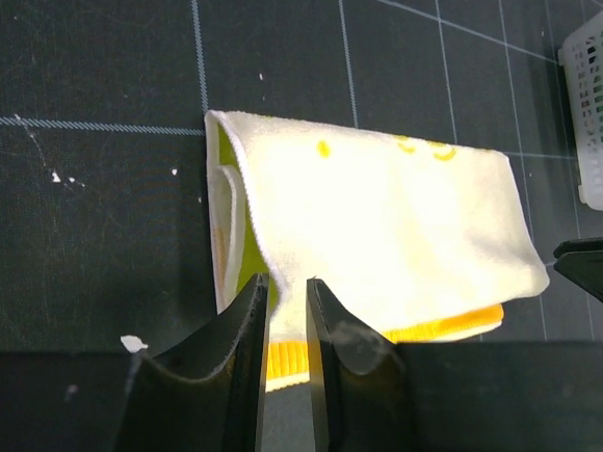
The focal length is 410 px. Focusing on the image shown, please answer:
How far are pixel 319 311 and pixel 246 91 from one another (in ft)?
0.507

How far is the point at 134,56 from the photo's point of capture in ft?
0.624

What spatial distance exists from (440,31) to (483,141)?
0.098m

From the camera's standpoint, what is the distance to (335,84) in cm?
26.2

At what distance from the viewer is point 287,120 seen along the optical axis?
0.218 meters

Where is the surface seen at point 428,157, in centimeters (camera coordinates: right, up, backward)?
(8.7, 4.7, -28.1)

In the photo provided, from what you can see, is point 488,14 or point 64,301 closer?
point 64,301

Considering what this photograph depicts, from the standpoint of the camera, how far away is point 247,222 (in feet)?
0.591

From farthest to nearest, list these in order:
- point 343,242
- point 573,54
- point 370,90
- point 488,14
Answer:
point 573,54, point 488,14, point 370,90, point 343,242

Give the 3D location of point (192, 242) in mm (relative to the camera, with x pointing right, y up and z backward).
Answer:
(-52, -8, -196)

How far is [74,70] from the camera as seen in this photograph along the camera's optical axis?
174 mm

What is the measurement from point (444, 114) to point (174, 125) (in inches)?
8.68

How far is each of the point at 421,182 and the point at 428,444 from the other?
9.99 inches

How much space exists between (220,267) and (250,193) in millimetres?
42

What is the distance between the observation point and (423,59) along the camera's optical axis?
319 millimetres

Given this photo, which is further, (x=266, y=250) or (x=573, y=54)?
(x=573, y=54)

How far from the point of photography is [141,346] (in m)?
0.177

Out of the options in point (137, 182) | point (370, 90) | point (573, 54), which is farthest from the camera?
point (573, 54)

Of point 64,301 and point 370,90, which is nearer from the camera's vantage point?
point 64,301

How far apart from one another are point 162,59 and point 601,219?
520 millimetres

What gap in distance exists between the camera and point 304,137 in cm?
21.1

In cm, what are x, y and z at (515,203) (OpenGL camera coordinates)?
(16.5, 1.8, -31.6)

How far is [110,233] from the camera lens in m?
0.175
